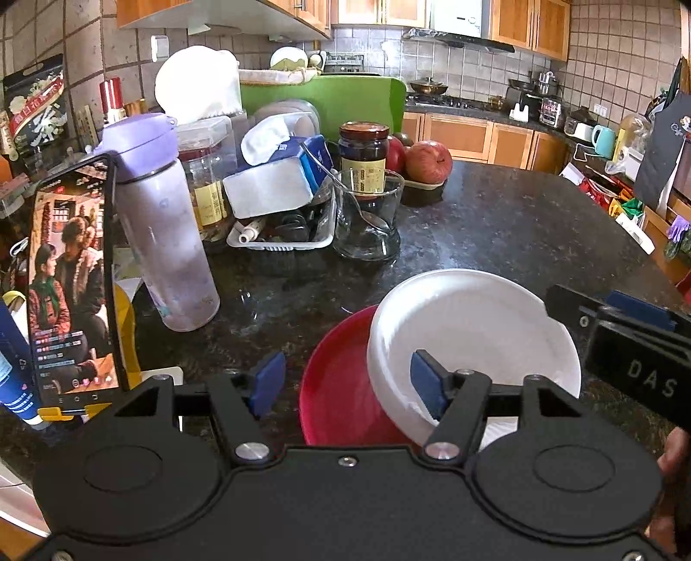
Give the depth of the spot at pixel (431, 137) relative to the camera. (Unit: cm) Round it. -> Its depth is about 236 centimetres.
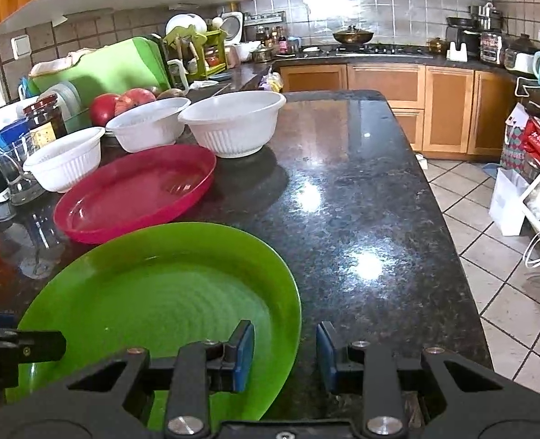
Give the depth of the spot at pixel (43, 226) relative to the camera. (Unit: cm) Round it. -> Its depth is about 34 centimetres.
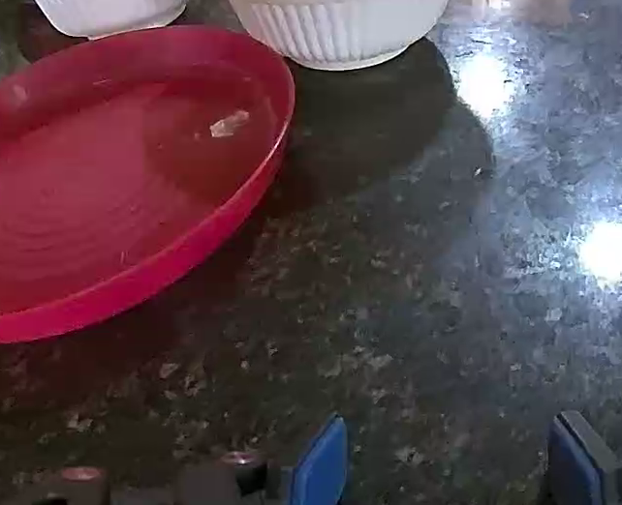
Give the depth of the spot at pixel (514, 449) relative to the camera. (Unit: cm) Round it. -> Its depth is about 17 centimetres.
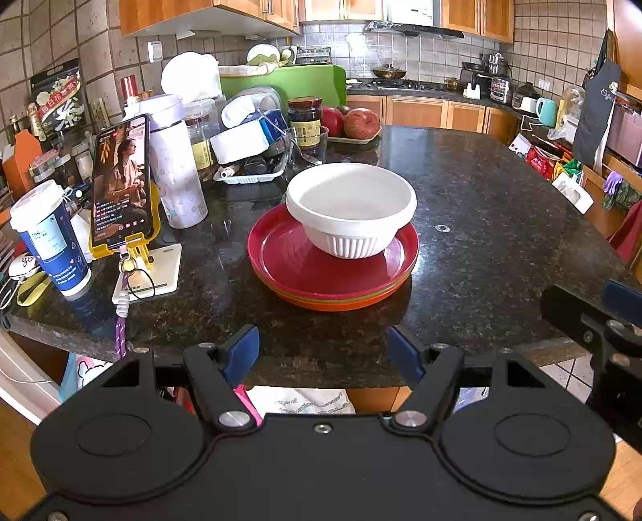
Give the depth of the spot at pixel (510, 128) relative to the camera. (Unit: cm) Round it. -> Its depth is about 234 centimetres.
